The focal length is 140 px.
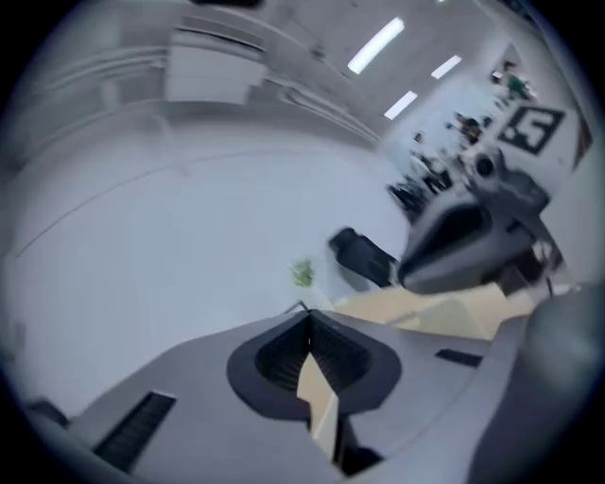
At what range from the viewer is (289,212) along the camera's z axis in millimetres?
1114

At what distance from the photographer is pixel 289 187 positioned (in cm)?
122.3

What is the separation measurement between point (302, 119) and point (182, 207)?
2.467m

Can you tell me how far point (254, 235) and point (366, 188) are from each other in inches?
82.43

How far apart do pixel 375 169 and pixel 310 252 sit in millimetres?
3294

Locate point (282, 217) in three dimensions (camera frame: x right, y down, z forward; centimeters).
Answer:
(-16.5, -17.7, 105.6)

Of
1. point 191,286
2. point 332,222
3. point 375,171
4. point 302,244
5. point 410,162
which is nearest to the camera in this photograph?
point 191,286

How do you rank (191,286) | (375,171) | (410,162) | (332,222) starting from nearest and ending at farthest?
(191,286) < (332,222) < (375,171) < (410,162)

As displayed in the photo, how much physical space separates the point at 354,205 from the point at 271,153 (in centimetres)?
114.5

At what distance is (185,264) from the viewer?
1.992 ft

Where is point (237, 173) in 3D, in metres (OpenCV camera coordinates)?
(-0.506, -0.520, 0.972)

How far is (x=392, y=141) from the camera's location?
153.03 inches

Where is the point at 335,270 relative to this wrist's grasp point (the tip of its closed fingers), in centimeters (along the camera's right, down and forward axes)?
(24.9, 19.1, 104.3)

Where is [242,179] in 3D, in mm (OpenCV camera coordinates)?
(-466, -472, 980)

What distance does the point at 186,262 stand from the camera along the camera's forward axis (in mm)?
613

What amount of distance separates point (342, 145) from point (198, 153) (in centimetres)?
262.1

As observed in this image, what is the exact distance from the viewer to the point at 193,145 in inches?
32.44

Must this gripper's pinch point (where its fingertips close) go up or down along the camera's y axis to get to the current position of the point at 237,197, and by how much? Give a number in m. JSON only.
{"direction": "up", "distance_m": 0.359}

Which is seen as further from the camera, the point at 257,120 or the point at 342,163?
the point at 342,163

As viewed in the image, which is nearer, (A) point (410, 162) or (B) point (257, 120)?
(B) point (257, 120)

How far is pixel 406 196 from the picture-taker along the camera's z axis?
3060 mm

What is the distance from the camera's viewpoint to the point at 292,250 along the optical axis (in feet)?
3.276

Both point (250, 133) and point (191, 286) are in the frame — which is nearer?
point (191, 286)

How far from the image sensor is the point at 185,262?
0.610m

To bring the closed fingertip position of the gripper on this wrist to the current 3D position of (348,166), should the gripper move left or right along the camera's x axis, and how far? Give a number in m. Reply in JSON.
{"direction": "right", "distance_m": 0.728}

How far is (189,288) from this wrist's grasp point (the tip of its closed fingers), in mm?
764

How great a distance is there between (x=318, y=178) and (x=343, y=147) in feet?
5.172
